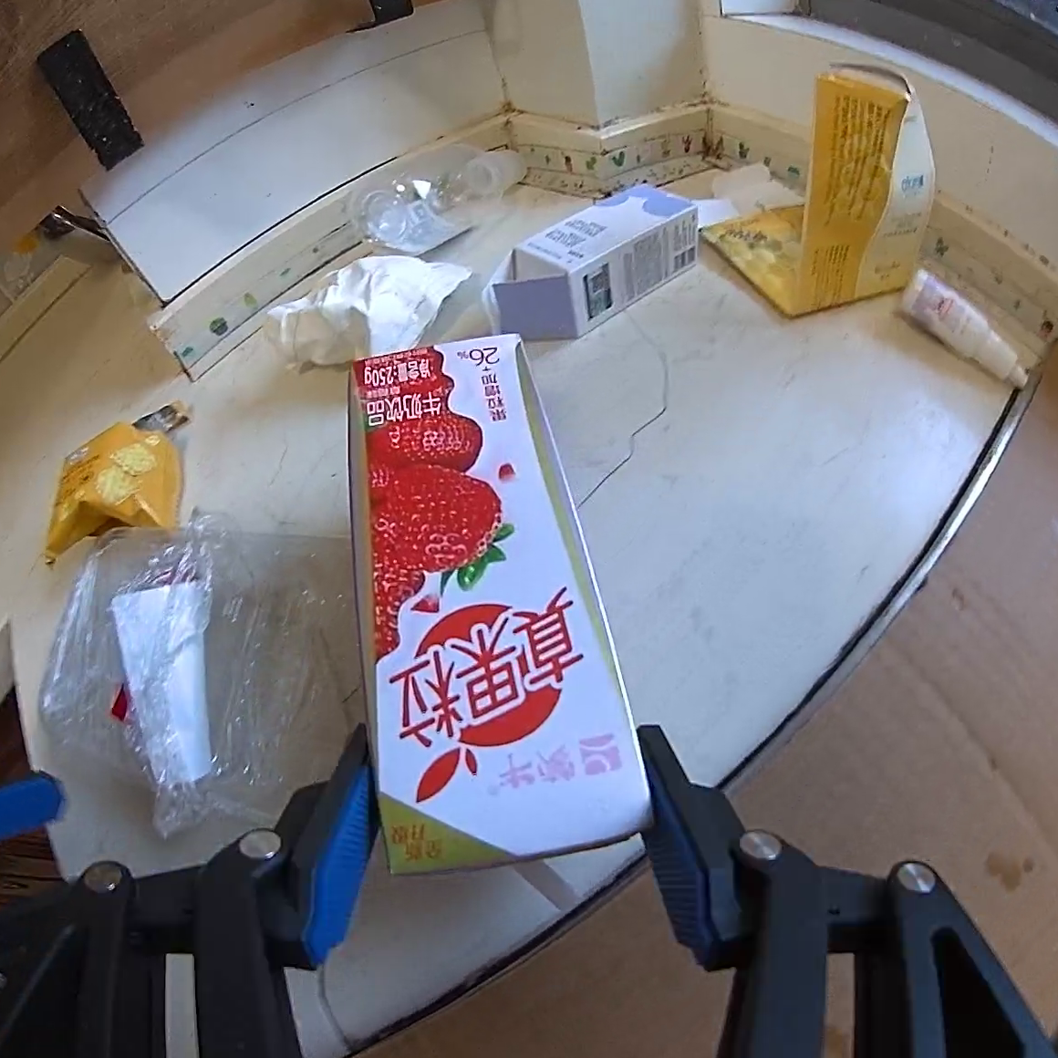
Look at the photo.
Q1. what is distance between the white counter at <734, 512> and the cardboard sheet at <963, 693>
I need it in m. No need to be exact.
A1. 0.10 m

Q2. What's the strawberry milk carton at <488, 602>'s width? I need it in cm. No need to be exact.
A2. 5 cm

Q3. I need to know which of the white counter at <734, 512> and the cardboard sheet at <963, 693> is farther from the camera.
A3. The white counter

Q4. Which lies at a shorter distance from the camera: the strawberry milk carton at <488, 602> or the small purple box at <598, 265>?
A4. The strawberry milk carton

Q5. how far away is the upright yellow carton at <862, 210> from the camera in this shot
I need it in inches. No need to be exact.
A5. 6 in

